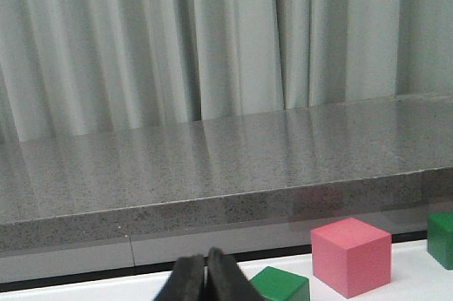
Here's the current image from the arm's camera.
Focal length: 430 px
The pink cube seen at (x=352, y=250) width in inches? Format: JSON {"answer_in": 3.2}
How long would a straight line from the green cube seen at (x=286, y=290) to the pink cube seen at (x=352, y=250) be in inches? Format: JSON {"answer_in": 3.7}
